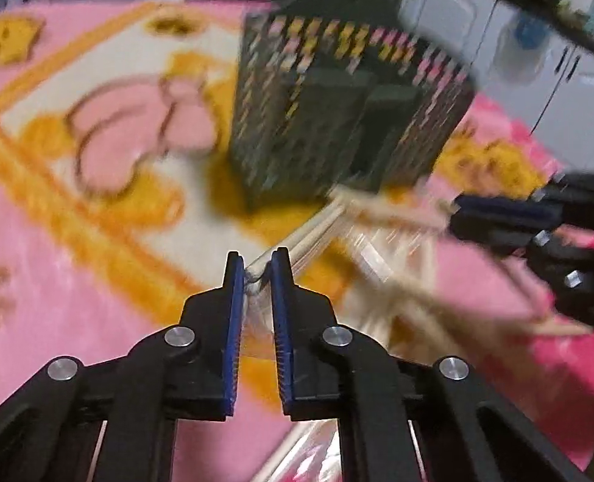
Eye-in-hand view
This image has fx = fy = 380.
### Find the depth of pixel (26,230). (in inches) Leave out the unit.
7.8

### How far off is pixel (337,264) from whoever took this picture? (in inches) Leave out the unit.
10.0

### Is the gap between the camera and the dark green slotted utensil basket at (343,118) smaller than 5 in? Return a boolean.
False

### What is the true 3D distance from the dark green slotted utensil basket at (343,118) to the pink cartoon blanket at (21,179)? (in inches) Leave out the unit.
9.3

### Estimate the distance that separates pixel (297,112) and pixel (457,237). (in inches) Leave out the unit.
4.5

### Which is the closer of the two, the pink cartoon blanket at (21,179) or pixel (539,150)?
pink cartoon blanket at (21,179)

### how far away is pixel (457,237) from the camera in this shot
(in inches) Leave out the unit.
7.2

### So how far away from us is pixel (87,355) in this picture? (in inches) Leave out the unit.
6.7

